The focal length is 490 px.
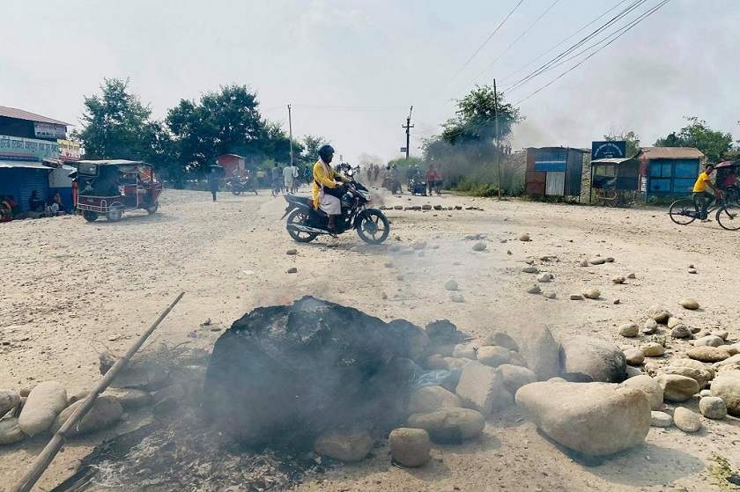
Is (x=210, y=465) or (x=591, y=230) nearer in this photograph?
(x=210, y=465)

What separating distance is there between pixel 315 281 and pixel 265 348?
3.46 metres

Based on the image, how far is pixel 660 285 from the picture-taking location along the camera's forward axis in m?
6.36

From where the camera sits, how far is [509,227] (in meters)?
12.3

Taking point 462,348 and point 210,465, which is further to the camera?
point 462,348

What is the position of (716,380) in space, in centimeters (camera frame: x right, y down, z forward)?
(238, 93, 340)

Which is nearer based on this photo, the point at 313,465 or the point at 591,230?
the point at 313,465

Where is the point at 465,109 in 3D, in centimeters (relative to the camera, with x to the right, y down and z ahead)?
(707, -1010, 3653)

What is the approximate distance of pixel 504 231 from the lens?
11297mm

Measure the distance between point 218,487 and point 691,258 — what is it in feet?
27.6

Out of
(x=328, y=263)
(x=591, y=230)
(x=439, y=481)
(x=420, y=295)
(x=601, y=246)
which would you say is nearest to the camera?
(x=439, y=481)

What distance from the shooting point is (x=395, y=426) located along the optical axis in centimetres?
307

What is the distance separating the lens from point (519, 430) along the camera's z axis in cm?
310

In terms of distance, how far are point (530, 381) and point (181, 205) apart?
20.5 m

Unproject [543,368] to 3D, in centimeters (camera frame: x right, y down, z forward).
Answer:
(127, 90, 364)

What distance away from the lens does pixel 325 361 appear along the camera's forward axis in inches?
124

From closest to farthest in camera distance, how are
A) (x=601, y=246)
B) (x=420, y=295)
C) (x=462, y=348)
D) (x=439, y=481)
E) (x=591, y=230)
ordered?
(x=439, y=481), (x=462, y=348), (x=420, y=295), (x=601, y=246), (x=591, y=230)

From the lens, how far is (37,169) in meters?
22.1

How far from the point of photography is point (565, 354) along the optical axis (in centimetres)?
380

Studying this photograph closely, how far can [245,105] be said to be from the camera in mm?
48188

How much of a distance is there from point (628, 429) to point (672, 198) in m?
21.0

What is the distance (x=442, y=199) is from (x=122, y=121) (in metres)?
30.3

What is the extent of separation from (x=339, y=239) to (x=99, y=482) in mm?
8088
